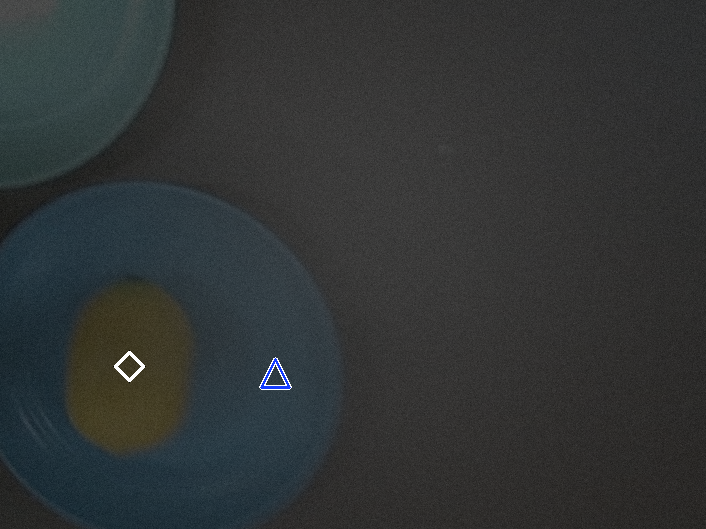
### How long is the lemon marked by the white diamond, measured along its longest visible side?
8.5 cm

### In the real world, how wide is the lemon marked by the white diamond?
5.9 cm

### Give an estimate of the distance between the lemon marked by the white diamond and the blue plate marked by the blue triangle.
8.0 cm

